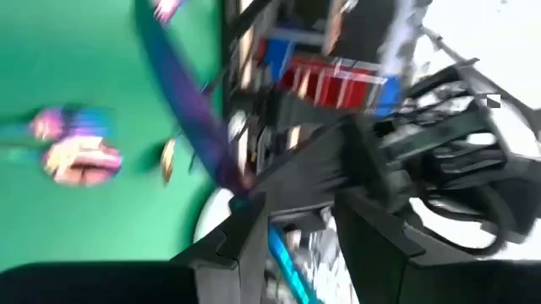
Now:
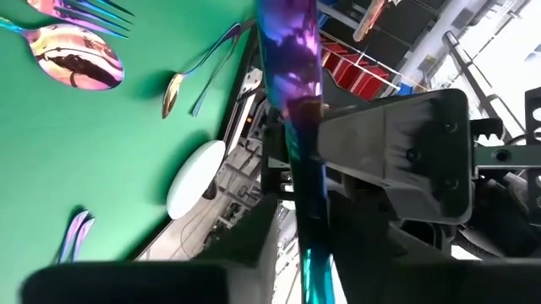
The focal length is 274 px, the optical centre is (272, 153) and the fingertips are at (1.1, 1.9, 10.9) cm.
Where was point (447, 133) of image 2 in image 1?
[363, 144]
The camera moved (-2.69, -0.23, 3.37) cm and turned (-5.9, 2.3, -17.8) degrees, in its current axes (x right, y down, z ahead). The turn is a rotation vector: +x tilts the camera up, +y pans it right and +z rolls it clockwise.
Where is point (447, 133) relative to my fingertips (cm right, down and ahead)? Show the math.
Same point in image 1: (363, 144)
Lens distortion: small
With the camera's turn undone = (363, 144) rotated by (5.9, -2.3, 17.8) degrees = (354, 143)
Shift in x = 354 − 447 = -93 px
Pixels from centre = 354 − 272 = 82 px
Depth = (focal length × move right − pixels from centre × move ahead) / shift = (274 × (-2.69) − 82 × 3.37) / (-93) = (-737.06 − 276.34) / (-93) = -1013.4 / (-93) = 10.9 cm
Right of the camera = (x − centre x) × depth / focal length = (447 − 272) × 10.9 / 274 = 7.0 cm
Down from the camera = (y − centre y) × depth / focal length = (133 − 153) × 10.9 / 274 = -0.8 cm
From the fingertips = (right, down, depth) − fingertips = (7.0, -0.8, 10.9) − (1.1, 1.9, 10.9) = (5.9, -2.7, 0.0) cm
Is that point where the fingertips would close? no
